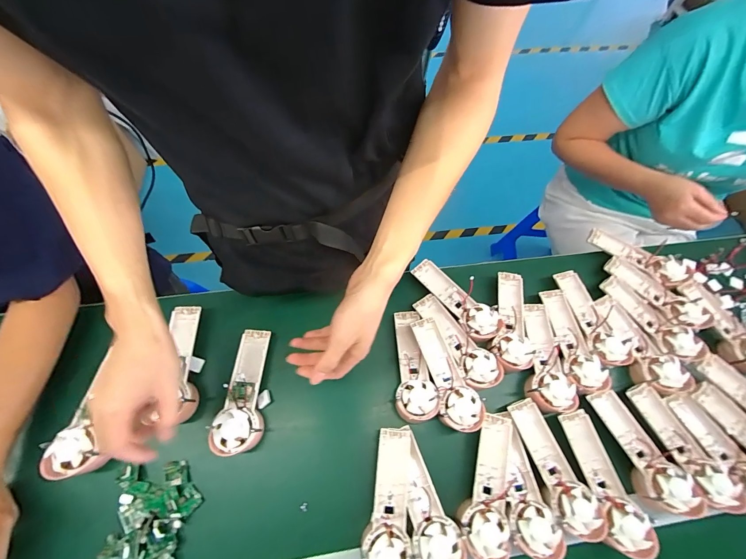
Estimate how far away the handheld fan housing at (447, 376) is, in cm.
50.1
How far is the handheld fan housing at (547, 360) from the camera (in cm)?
52.6
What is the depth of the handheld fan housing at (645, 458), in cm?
47.7
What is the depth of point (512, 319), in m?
0.54
